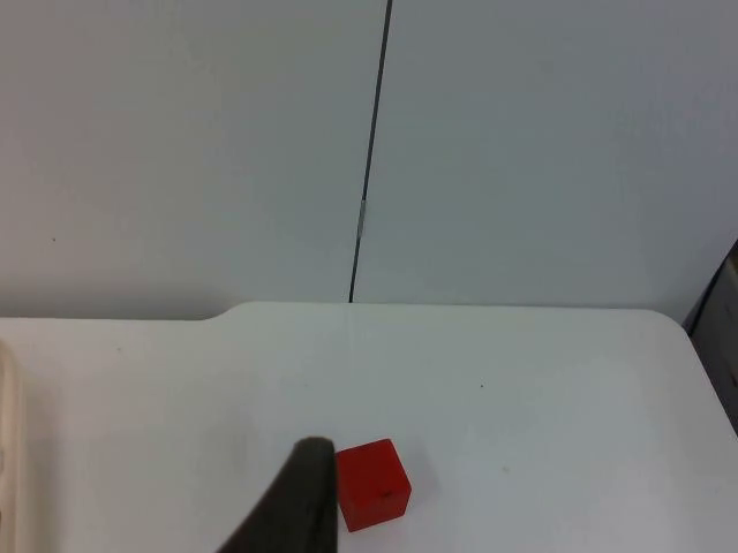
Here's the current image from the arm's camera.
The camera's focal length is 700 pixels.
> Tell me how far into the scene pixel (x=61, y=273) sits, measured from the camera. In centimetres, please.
70.4
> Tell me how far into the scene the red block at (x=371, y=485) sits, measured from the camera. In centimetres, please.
56.0
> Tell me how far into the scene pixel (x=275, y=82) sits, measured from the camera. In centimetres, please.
56.1
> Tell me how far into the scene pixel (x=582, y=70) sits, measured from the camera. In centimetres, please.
57.4
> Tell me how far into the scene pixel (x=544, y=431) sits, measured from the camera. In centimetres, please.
67.7
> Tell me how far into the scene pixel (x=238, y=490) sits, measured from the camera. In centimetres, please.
60.0
